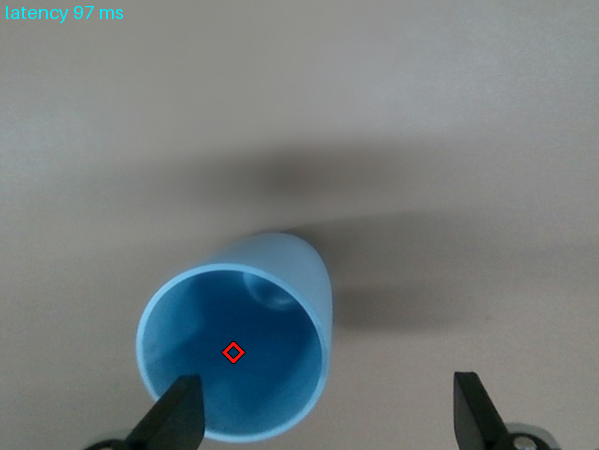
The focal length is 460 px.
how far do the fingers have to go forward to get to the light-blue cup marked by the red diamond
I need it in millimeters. About 82 mm along the axis.
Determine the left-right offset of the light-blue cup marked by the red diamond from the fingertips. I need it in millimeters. My estimate is 56 mm to the left.
